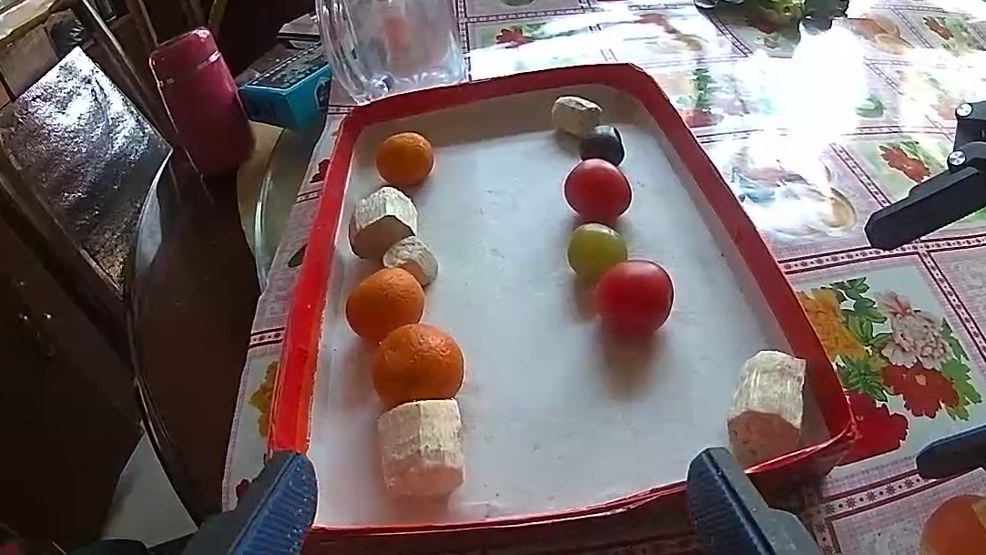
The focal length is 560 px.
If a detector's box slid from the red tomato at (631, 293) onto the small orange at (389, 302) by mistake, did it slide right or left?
Left
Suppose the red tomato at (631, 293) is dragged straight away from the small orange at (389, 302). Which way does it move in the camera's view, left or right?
Right
